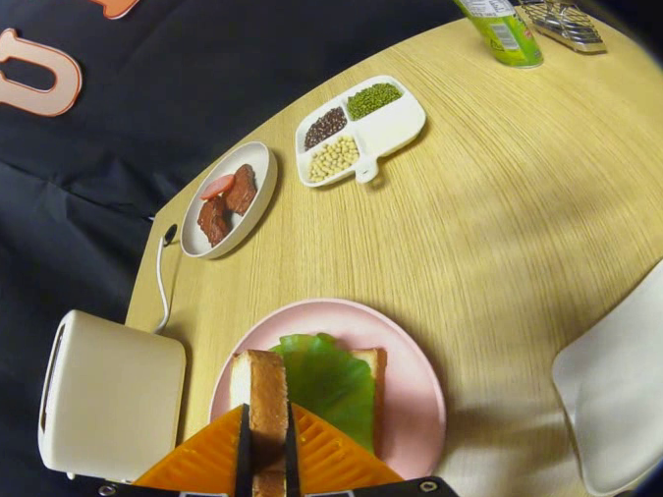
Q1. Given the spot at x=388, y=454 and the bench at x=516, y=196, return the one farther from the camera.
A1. The bench at x=516, y=196

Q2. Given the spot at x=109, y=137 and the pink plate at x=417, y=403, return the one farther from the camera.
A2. The spot at x=109, y=137

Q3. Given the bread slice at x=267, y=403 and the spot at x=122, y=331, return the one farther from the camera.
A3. The spot at x=122, y=331

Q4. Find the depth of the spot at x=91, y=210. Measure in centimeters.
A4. 81.8 centimeters

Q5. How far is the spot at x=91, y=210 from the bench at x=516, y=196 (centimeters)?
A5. 108.4 centimeters

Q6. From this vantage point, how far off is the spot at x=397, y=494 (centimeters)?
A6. 6.0 centimeters

